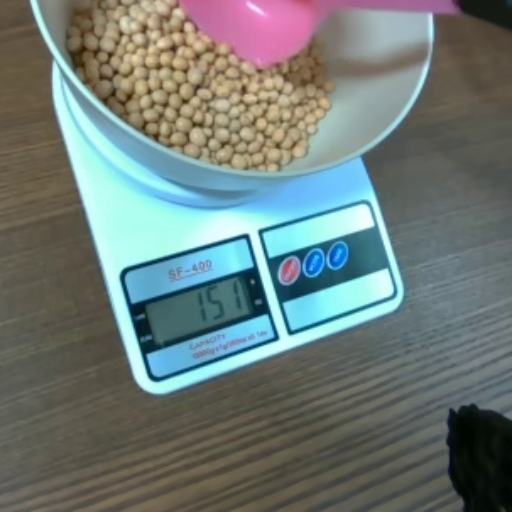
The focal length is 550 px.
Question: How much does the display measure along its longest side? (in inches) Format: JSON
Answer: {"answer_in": 2.0}

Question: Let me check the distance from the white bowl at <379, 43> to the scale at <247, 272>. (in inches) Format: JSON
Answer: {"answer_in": 5.0}

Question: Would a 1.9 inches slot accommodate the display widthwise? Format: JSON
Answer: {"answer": true}

